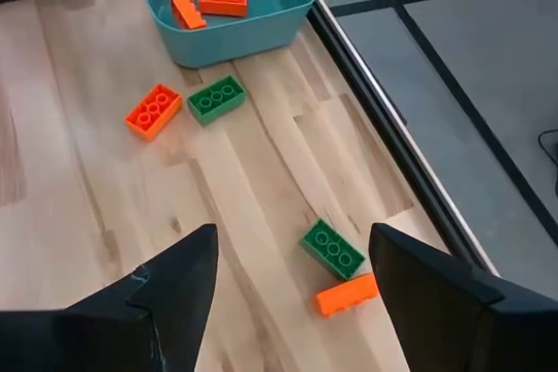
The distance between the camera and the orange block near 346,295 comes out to 32.4 cm.
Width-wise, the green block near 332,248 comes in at 3.5 cm.
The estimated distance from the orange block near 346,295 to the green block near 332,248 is 5.1 cm.
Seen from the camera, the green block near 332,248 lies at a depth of 35.6 cm.
